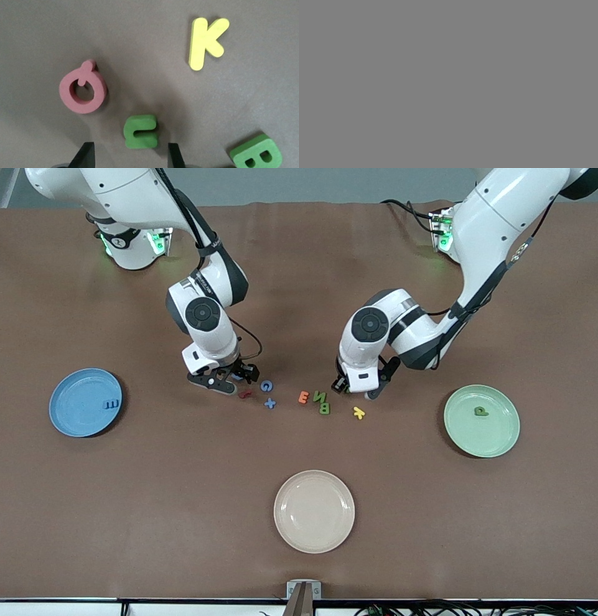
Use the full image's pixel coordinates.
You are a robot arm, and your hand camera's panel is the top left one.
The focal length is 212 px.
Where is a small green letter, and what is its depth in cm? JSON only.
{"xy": [141, 142], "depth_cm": 15.3}
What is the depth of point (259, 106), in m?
0.149
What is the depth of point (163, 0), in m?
0.138
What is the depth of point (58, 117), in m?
0.162
